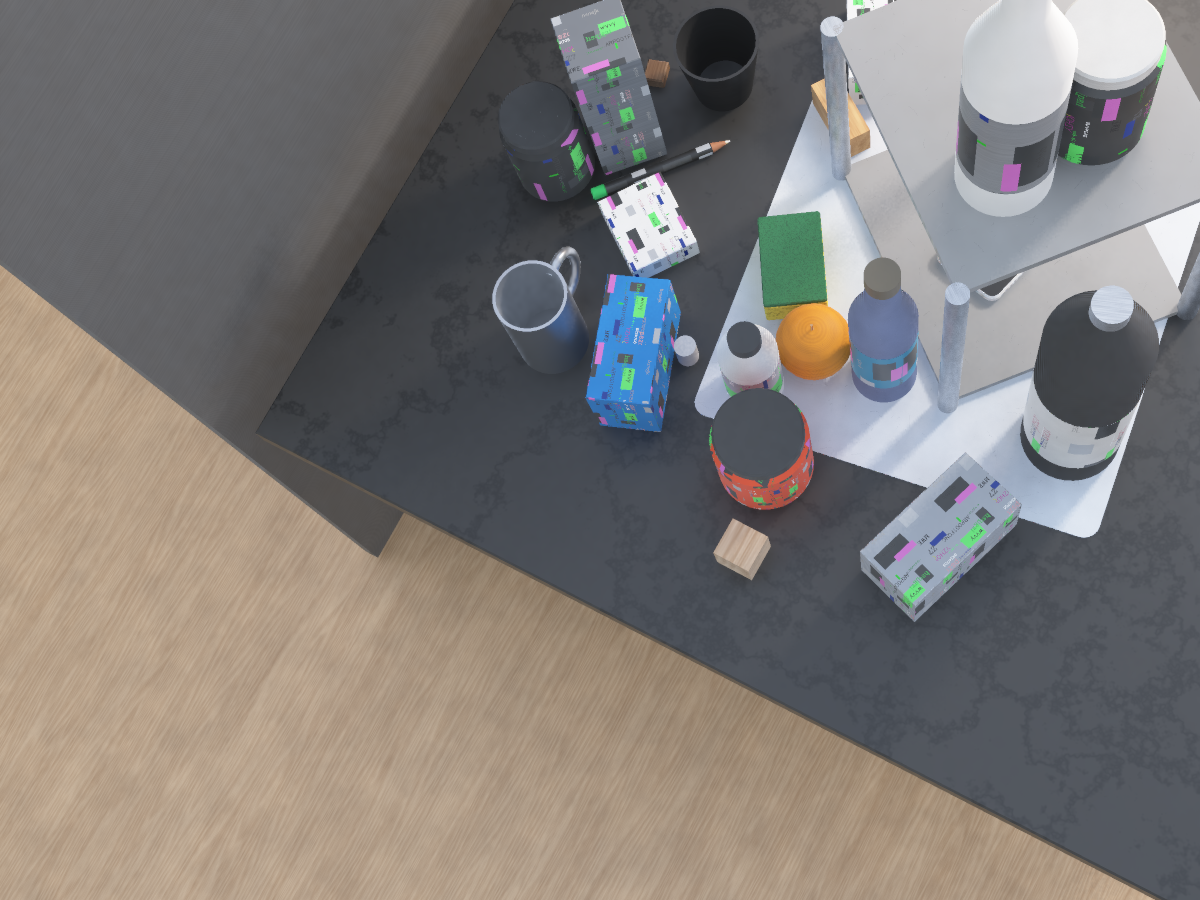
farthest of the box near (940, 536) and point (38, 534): point (38, 534)
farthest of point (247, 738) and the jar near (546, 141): point (247, 738)
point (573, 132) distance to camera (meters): 1.57
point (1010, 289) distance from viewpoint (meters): 1.54
